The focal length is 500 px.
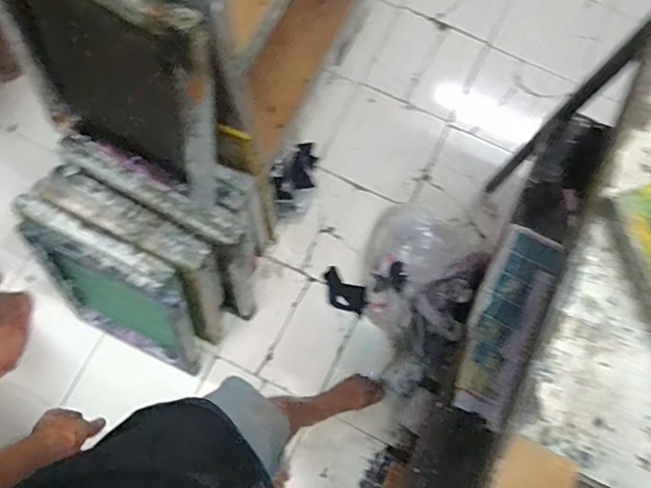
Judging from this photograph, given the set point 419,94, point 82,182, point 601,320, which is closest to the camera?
point 601,320

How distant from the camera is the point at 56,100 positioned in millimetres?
900

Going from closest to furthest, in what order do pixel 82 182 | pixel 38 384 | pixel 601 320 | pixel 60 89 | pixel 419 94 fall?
1. pixel 601 320
2. pixel 60 89
3. pixel 82 182
4. pixel 38 384
5. pixel 419 94

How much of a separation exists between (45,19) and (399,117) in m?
0.944

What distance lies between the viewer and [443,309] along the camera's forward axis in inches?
43.77

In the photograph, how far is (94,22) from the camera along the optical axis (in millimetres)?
815

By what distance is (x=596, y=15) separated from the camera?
152.7 centimetres

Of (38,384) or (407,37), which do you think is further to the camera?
(407,37)

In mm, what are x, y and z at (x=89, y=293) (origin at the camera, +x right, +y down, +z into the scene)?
(-609, 127, 1299)

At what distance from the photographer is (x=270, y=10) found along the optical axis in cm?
74.6

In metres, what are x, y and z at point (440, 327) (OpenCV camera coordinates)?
(0.253, 0.183, 1.102)

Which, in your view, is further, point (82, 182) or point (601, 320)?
point (82, 182)

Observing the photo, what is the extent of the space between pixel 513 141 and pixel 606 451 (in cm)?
104.0

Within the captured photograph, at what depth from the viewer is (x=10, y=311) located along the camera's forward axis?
1.279 m

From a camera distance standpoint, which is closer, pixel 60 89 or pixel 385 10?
pixel 60 89

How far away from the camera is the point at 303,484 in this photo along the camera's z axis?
1.254m

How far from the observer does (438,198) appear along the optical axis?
4.630 feet

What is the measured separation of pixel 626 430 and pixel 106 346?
1206mm

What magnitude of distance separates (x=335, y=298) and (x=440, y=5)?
93.9cm

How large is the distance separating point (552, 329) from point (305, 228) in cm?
89.6

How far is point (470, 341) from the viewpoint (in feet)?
2.923

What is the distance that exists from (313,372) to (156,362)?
0.417 m

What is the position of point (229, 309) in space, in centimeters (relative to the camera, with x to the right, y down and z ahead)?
(-24.6, 16.8, 129.4)
